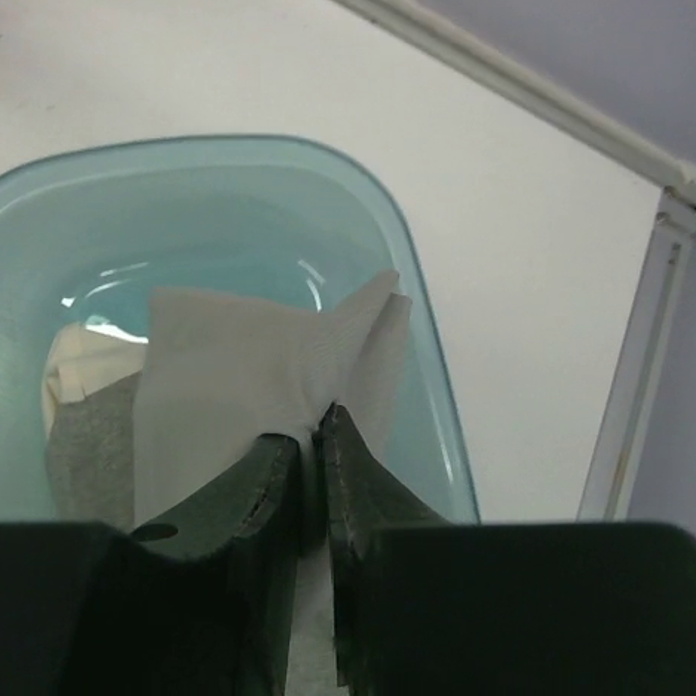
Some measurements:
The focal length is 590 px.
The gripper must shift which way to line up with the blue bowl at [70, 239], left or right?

left

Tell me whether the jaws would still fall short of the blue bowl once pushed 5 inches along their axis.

yes

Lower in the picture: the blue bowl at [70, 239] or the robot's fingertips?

the robot's fingertips

